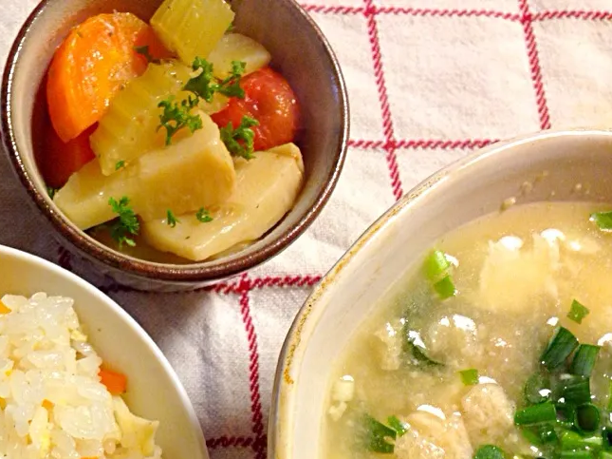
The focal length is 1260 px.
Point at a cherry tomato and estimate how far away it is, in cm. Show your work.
Pixel: (265, 108)
Edge pixels: (241, 86), (294, 135)
Size in the image = √((294 − 241)² + (135 − 86)²) = 72 px
True size ≈ 1.8 cm
Depth = focal length × true size / size in the image = 1260 × 1.8 / 72 = 31.5 cm
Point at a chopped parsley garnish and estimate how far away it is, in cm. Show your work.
Pixel: (214, 84)
Edge pixels: (188, 81), (240, 81)
Size in the image = 240 − 188 = 52 px
True size ≈ 1.3 cm
Depth = focal length × true size / size in the image = 1260 × 1.3 / 52 = 31.5 cm
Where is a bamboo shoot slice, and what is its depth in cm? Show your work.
Pixel: (156, 181)
Edge pixels: (59, 206), (231, 161)
Size in the image = √((231 − 59)² + (206 − 161)²) = 178 px
True size ≈ 4.2 cm
Depth = focal length × true size / size in the image = 1260 × 4.2 / 178 = 29.7 cm
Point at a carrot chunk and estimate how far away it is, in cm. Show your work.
Pixel: (95, 68)
Edge pixels: (52, 124), (136, 17)
Size in the image = √((136 − 52)² + (124 − 17)²) = 136 px
True size ≈ 3.3 cm
Depth = focal length × true size / size in the image = 1260 × 3.3 / 136 = 30.6 cm
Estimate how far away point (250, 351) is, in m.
0.326
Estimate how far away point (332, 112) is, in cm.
30.9
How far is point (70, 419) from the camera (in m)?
0.284
